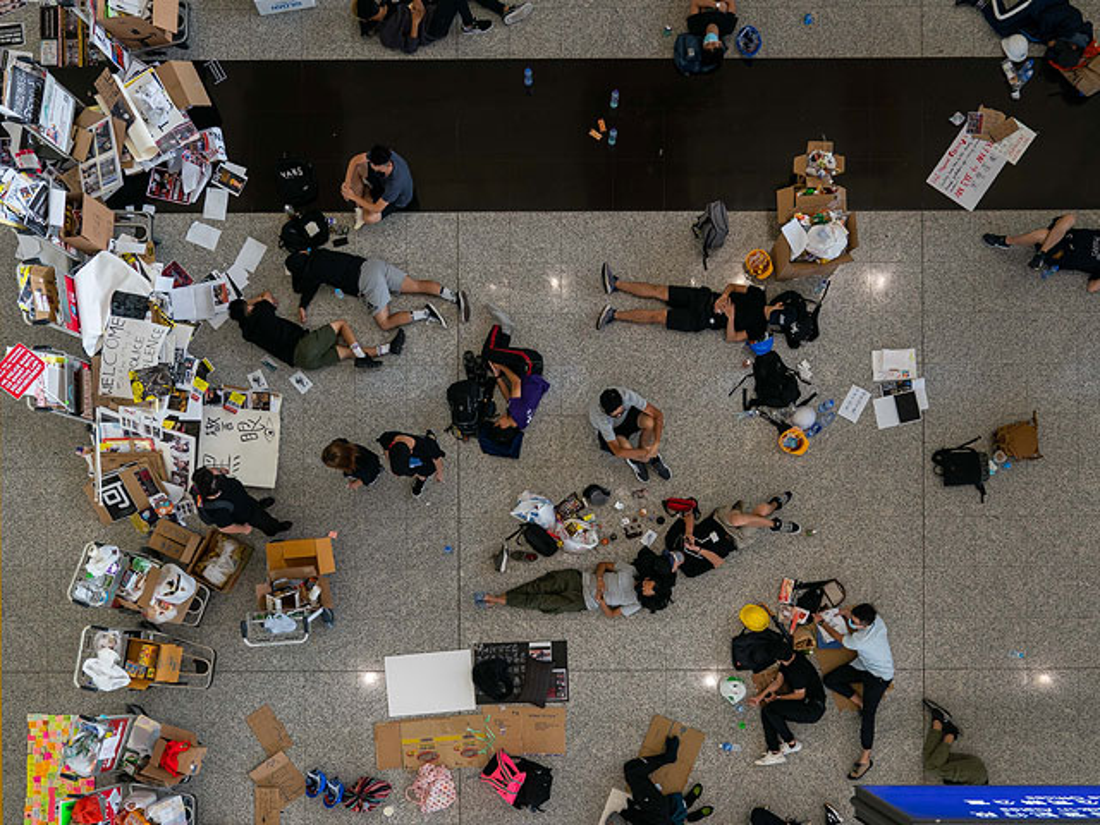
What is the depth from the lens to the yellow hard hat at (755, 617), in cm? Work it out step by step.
Opposite edges: (738, 617), (772, 617)
Actual span parallel to the image plane ≈ 26.6 cm
Span in the image = 772 - 738 = 34 px
Focal length ≈ 740 px
Distance = focal length · actual span / span in the image = 740 · 26.6 / 34 = 578.9 cm
